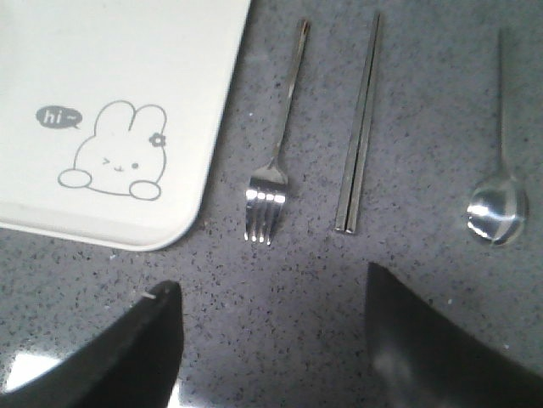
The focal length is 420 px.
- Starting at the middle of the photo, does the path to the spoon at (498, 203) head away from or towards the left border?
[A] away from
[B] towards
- A
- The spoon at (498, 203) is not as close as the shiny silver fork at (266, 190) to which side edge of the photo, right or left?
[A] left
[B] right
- A
